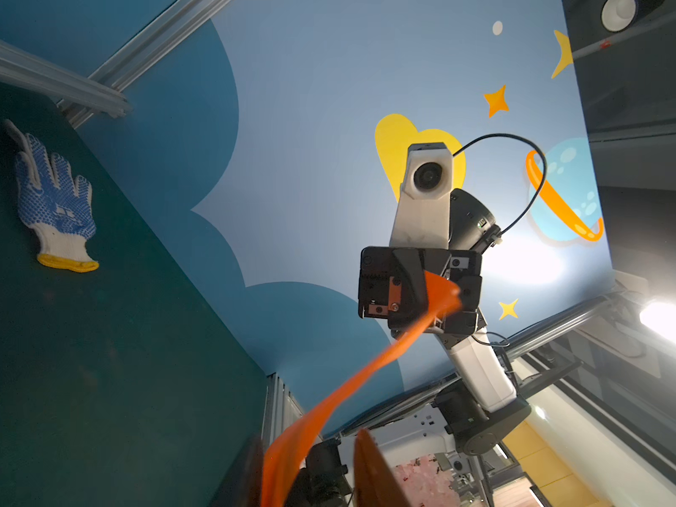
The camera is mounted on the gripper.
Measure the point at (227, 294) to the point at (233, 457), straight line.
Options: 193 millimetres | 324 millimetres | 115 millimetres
324 millimetres
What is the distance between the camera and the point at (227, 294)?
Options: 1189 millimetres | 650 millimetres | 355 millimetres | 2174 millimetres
650 millimetres
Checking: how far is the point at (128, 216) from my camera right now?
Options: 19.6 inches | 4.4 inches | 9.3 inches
19.6 inches
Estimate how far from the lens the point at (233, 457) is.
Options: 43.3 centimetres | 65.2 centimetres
43.3 centimetres
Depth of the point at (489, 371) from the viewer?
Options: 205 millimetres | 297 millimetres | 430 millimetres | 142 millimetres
430 millimetres
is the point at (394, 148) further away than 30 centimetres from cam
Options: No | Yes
Yes
